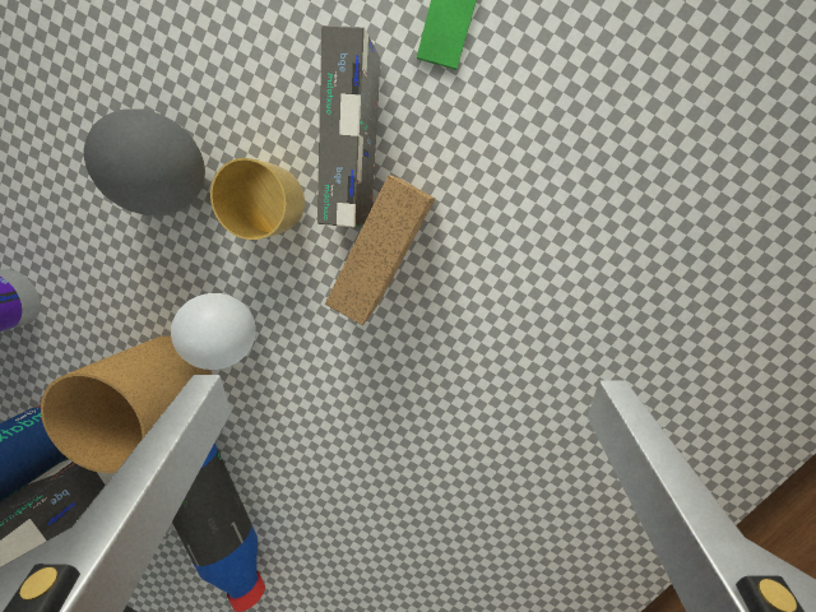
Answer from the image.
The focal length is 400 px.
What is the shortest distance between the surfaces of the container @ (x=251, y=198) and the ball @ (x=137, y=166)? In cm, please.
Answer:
1.4 centimetres
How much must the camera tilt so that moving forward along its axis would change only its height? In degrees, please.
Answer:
16°
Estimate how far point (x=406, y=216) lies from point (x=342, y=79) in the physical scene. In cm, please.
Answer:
8.2 centimetres
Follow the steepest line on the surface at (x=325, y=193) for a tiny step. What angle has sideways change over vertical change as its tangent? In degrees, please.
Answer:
88°
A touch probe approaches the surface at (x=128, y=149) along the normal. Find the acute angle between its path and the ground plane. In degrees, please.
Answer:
66°
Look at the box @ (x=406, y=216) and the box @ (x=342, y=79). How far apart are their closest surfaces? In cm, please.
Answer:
0.5 centimetres
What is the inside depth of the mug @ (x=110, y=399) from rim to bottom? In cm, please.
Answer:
7.5 centimetres
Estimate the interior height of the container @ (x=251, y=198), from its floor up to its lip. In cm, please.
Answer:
3.0 centimetres
